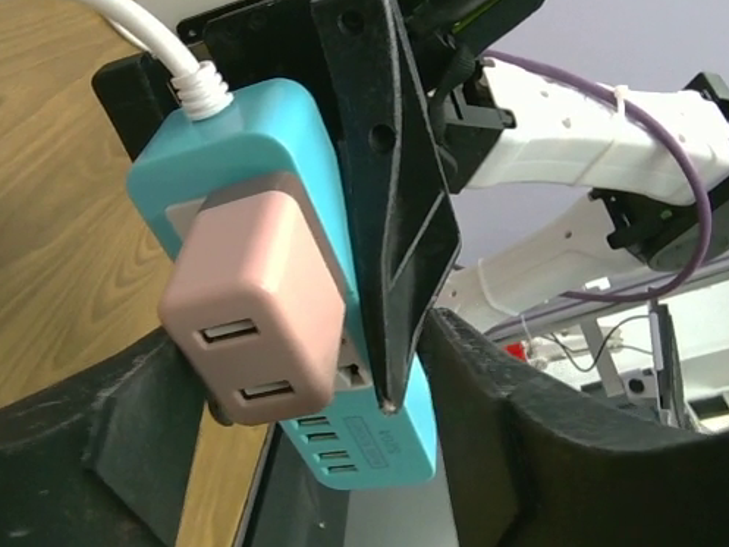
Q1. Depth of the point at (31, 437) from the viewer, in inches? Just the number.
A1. 2.6

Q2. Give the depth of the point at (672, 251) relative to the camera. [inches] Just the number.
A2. 16.4

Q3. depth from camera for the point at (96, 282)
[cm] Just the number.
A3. 36.9

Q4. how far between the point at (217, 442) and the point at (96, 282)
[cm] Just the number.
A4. 15.2

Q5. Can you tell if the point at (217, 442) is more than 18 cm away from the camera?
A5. Yes

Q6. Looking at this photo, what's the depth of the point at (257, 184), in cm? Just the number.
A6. 13.9

